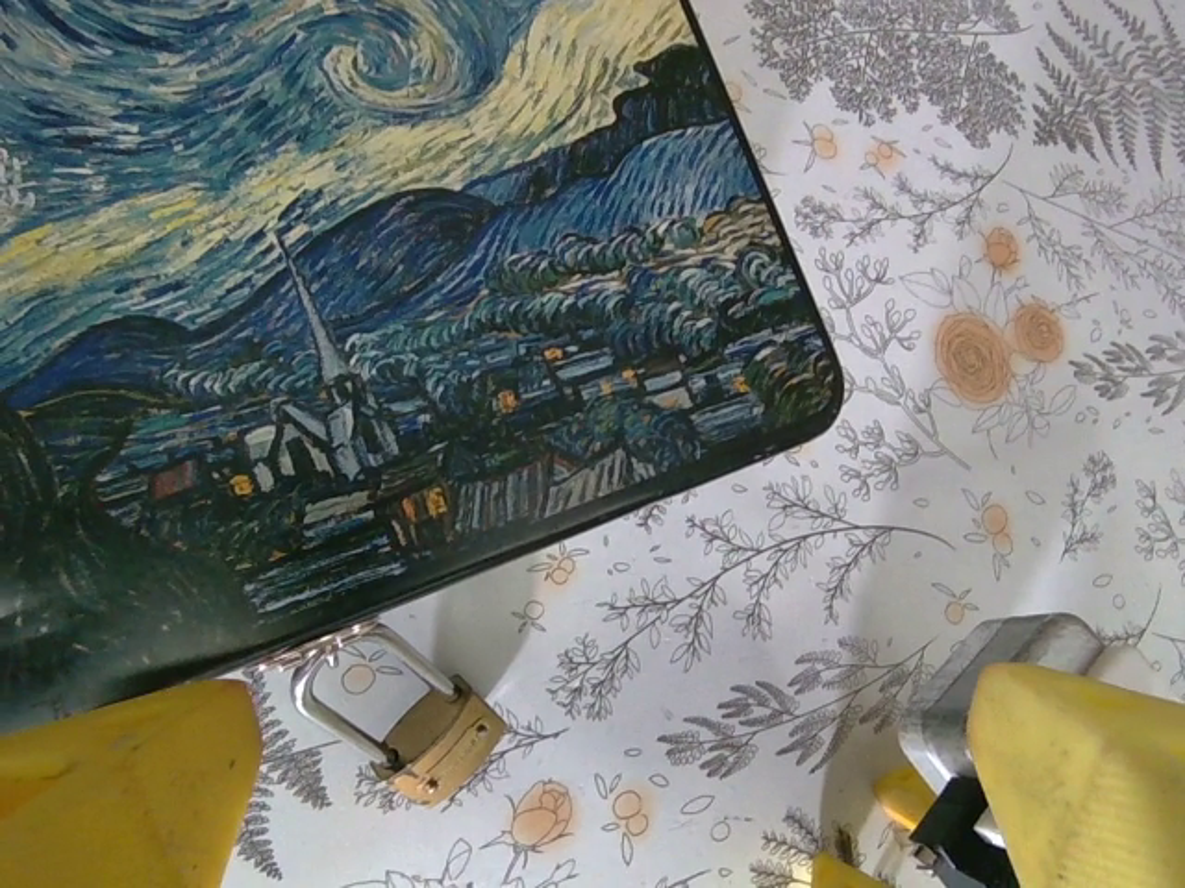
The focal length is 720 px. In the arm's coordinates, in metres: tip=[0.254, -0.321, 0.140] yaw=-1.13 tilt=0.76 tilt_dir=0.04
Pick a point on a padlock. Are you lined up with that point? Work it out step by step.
Padlock: at (439, 742)
Going straight down, the gripper lands at: (459, 660)
Offset right in the picture ~ -0.009 m
Offset up in the picture ~ -0.018 m
Picture right, in the arm's axes = (cos(yaw), sin(yaw)) = (cos(-1.13), sin(-1.13)) = (0.427, -0.904)
Picture up, in the arm's axes = (-sin(yaw), cos(yaw)) = (0.904, 0.427)
Move = offset right * picture right + offset up * picture up = -0.009 * (0.427, -0.904) + (-0.018) * (0.904, 0.427) = (-0.020, 0.000) m
Target = tip + move = (0.254, -0.321) + (-0.020, 0.000) = (0.234, -0.321) m
Distance to move = sqrt((-0.020)**2 + 0.000**2) = 0.02000 m
Lined up (within 0.02 m)? 0.02000 >= 0.02, so no
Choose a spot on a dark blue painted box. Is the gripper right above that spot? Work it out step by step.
Dark blue painted box: at (371, 278)
Going straight down, the gripper lands at: (459, 660)
Offset right in the picture ~ -0.033 m
Offset up in the picture ~ 0.073 m
Picture right, in the arm's axes = (cos(yaw), sin(yaw)) = (cos(-1.13), sin(-1.13)) = (0.427, -0.904)
Picture up, in the arm's axes = (-sin(yaw), cos(yaw)) = (0.904, 0.427)
Move = offset right * picture right + offset up * picture up = -0.033 * (0.427, -0.904) + 0.073 * (0.904, 0.427) = (0.052, 0.061) m
Target = tip + move = (0.254, -0.321) + (0.052, 0.061) = (0.306, -0.260) m
Distance to move = sqrt(0.052**2 + 0.061**2) = 0.080 m
Lined up (within 0.02 m)? 0.080 >= 0.02, so no
